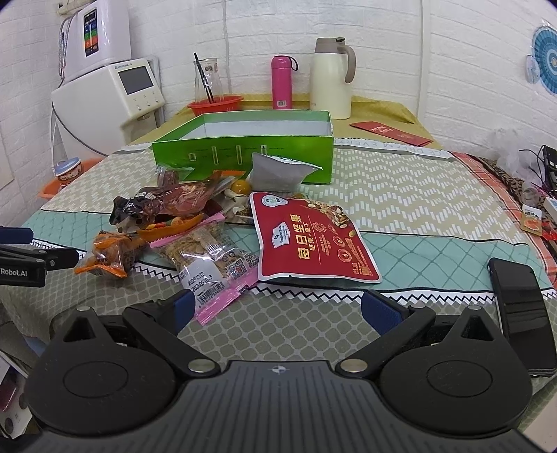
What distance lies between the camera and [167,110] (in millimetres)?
919

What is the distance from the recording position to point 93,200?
14.93 inches

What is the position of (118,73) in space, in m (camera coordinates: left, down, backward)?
(0.542, -0.517, -0.639)

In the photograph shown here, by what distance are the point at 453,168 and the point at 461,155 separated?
0.434 m

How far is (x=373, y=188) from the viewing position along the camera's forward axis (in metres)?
0.358

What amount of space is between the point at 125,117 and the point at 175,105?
0.248m

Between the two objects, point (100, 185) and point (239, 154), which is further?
point (100, 185)

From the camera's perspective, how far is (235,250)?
0.217 metres

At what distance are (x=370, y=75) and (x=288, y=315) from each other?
2.769 ft

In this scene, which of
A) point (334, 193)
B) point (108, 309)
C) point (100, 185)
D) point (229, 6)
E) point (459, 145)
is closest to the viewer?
point (108, 309)

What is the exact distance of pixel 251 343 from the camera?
179mm

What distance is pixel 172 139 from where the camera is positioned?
0.423 m

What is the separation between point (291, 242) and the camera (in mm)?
225

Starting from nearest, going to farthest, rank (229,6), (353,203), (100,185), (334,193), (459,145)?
(353,203), (334,193), (100,185), (229,6), (459,145)

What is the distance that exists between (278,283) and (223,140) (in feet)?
0.738

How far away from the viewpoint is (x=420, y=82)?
2.296 ft

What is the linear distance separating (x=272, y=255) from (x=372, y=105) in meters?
0.773

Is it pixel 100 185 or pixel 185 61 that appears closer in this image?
pixel 100 185

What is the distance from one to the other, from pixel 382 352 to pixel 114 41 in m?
1.058

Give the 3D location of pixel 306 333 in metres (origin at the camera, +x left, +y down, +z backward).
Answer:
(-0.020, 0.081, -0.185)

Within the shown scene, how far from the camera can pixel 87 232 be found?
0.986ft

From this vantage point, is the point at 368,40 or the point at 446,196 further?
the point at 368,40

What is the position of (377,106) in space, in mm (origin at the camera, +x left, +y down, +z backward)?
(-330, -406, -768)
